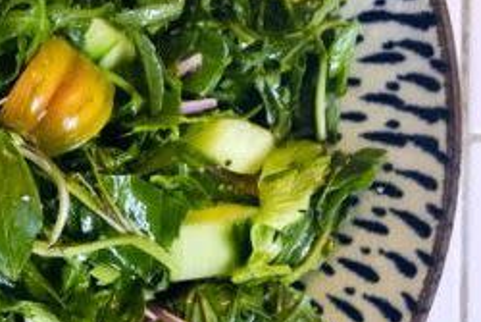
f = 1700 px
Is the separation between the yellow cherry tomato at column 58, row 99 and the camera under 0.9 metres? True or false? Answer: True
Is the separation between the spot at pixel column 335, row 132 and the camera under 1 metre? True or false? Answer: True
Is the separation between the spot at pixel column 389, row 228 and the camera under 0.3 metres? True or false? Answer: False
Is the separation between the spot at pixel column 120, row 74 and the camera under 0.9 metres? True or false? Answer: True
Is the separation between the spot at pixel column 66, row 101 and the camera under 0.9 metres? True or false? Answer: True
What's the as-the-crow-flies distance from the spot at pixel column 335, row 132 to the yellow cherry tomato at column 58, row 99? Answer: It's about 0.08 metres.
